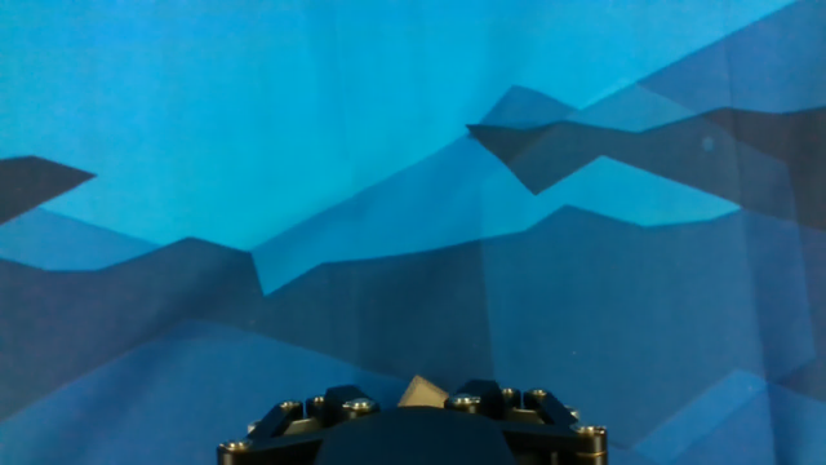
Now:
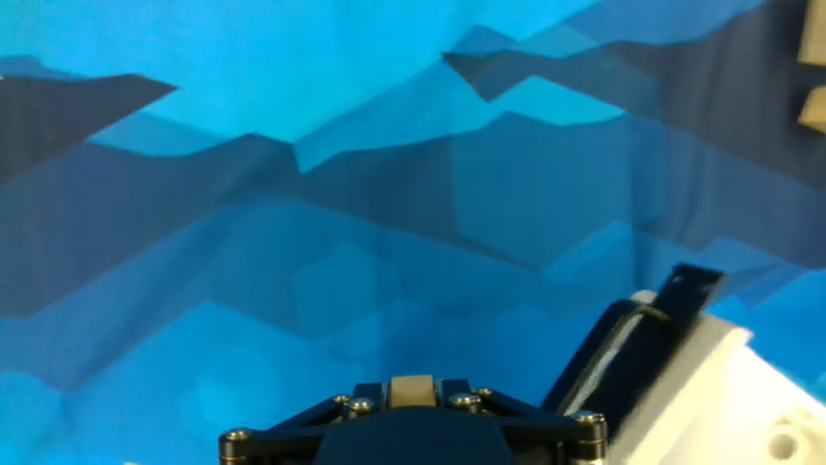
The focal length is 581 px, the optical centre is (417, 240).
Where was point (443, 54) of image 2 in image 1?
[470, 128]
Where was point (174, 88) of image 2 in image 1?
[89, 176]
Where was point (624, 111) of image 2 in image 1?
[739, 207]
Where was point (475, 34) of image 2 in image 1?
[516, 99]
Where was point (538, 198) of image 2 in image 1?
[616, 332]
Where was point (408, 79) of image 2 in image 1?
[420, 162]
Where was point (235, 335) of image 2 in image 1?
out of view
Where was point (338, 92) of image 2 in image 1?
[320, 180]
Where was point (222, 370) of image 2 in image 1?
out of view
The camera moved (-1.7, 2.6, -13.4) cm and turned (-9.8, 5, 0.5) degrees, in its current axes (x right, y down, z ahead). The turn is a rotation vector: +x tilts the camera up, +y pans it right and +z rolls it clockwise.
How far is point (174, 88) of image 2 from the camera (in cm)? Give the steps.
Same point in image 1: (89, 176)
Lens distortion: small
Without the rotation = (89, 176) rotated by (9.8, -5, -0.5) degrees = (4, 69)
Shift in x = 4 - 174 = -170 px
Pixels from centre = 4 - 417 = -413 px
Depth = (focal length * move right - pixels from centre * move ahead) / shift = (581 * (-1.7) - (-413) * (-13.4)) / (-170) = (-987.7 - 5534.2) / (-170) = -6521.9 / (-170) = 38.4 cm
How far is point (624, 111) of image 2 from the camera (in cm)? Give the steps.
Same point in image 1: (739, 207)
Lens distortion: small
Without the rotation = (739, 207) rotated by (9.8, -5, -0.5) degrees = (682, 106)
Shift in x = 682 - 624 = 58 px
Pixels from centre = 682 - 417 = 265 px
Depth = (focal length * move right - pixels from centre * move ahead) / shift = (581 * (-1.7) - 265 * (-13.4)) / 58 = (-987.7 - (-3551)) / 58 = 2563.3 / 58 = 44.2 cm
